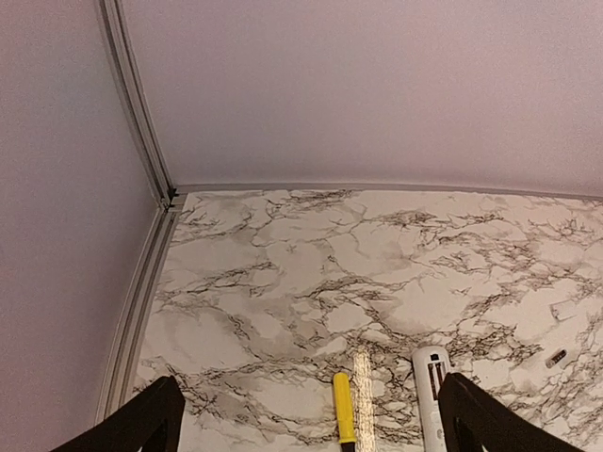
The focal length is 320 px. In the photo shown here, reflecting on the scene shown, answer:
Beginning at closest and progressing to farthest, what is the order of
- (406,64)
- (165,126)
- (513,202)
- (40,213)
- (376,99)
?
(40,213)
(406,64)
(376,99)
(165,126)
(513,202)

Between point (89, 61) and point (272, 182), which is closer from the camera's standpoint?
point (89, 61)

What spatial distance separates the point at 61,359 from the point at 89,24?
430 millimetres

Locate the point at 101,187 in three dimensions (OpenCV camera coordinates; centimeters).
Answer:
(-29.5, -6.4, 38.8)

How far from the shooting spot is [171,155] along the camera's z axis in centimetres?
53.5

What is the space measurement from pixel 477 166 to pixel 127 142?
62.9 cm

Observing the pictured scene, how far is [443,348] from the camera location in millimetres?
344

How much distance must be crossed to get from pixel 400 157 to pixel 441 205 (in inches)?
4.40

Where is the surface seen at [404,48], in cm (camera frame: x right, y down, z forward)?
(14.0, -26.5, 39.1)

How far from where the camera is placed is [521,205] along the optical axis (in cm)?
53.5

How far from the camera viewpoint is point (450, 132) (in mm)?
494

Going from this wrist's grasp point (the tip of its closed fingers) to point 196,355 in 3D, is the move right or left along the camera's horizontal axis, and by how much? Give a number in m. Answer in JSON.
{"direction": "left", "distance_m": 0.137}

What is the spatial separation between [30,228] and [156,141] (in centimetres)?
30.4

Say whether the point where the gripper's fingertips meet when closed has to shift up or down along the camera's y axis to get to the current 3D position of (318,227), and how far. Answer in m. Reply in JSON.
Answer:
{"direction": "up", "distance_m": 0.061}

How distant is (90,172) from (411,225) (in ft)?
1.603

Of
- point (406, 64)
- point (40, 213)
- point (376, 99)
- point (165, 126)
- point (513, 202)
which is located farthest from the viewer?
point (513, 202)

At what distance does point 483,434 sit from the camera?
6.3 cm

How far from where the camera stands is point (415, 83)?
43.2 centimetres

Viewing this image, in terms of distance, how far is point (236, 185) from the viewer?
0.563 m

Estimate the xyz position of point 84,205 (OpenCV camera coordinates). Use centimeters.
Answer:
(-29.3, -3.5, 34.8)

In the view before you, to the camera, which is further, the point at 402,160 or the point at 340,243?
the point at 402,160

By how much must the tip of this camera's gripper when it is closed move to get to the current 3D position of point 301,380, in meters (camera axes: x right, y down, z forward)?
(-0.008, 0.117, 0.247)

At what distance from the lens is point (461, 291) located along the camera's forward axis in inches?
16.33

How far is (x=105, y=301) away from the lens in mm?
387

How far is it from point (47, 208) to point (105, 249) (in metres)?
0.131

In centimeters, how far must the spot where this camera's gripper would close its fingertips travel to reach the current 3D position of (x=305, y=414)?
26.4

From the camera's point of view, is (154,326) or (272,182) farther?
(272,182)
